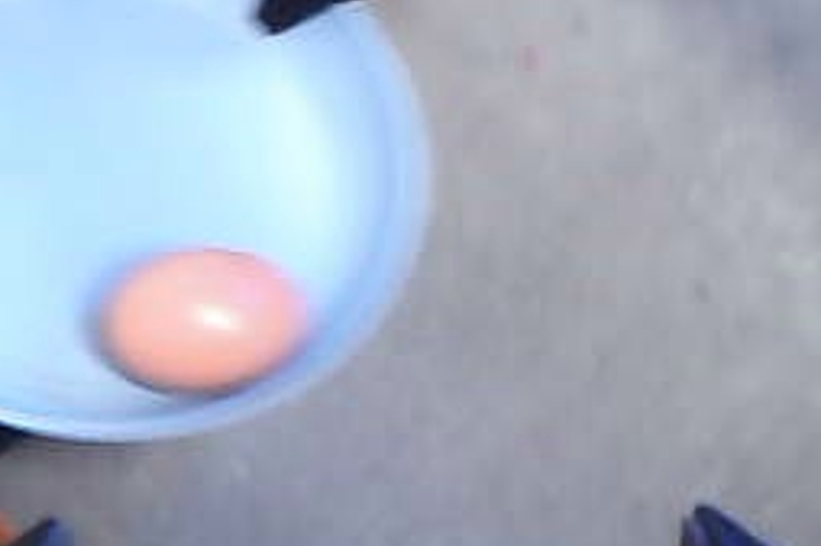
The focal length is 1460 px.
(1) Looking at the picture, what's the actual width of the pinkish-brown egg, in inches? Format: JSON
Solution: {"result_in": 1.9}
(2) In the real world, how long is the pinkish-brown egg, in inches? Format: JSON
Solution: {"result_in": 2.8}
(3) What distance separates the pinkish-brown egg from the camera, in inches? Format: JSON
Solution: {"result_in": 19.6}
